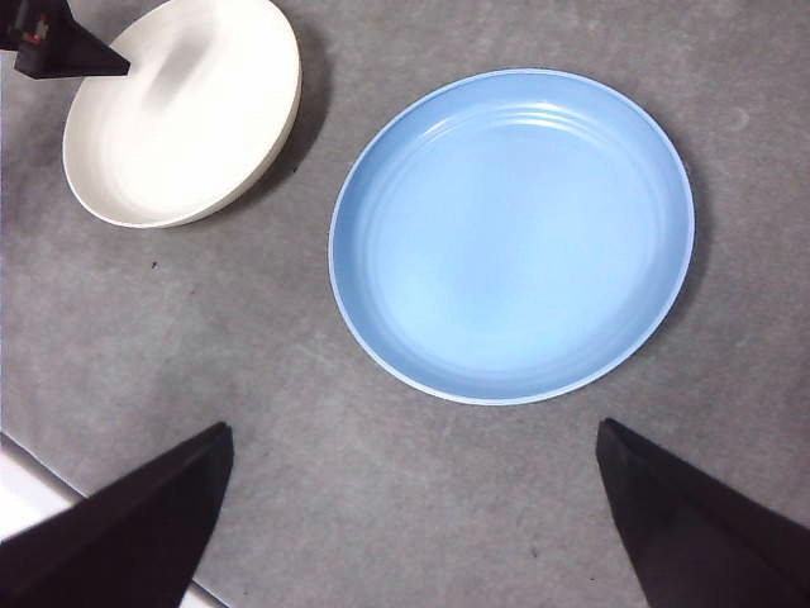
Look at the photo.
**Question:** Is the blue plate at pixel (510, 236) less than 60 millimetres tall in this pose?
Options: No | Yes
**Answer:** Yes

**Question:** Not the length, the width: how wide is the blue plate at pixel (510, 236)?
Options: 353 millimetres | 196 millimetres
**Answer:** 196 millimetres

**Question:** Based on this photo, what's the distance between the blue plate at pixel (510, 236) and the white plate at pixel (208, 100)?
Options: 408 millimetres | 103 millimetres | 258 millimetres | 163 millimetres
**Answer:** 258 millimetres

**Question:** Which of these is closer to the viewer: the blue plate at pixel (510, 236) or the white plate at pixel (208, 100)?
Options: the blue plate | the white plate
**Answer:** the blue plate

